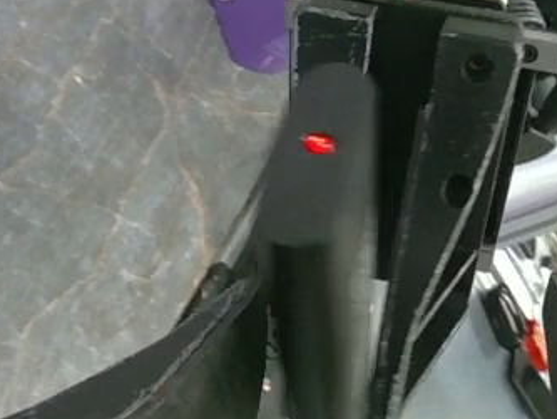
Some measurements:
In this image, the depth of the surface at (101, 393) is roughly 94 mm.
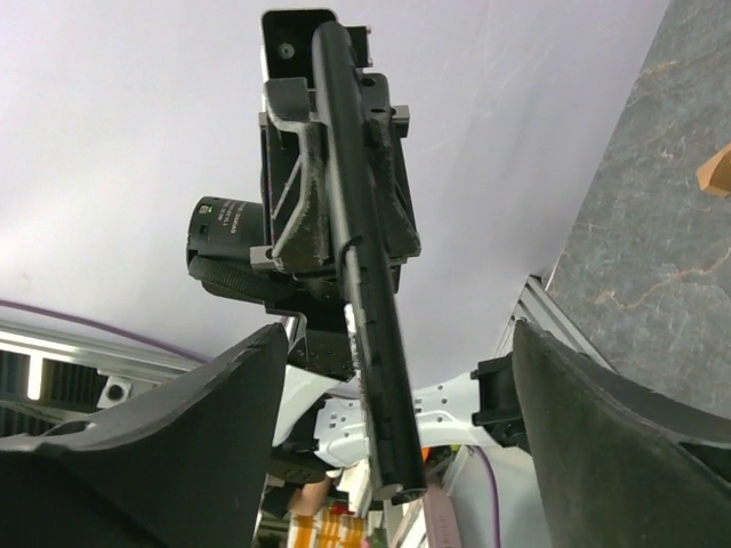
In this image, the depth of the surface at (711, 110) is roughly 462 mm.
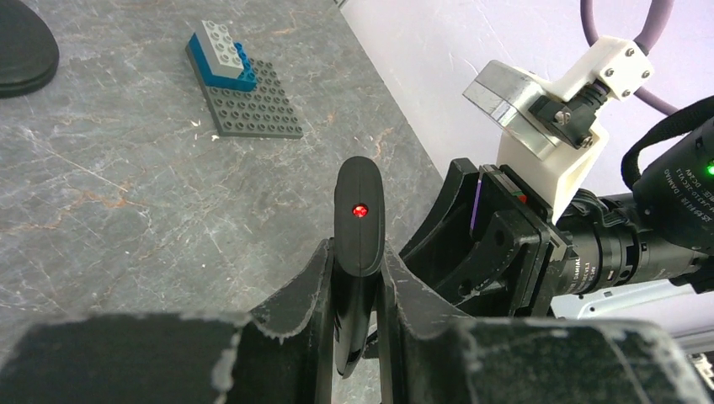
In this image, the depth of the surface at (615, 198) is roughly 223 mm.
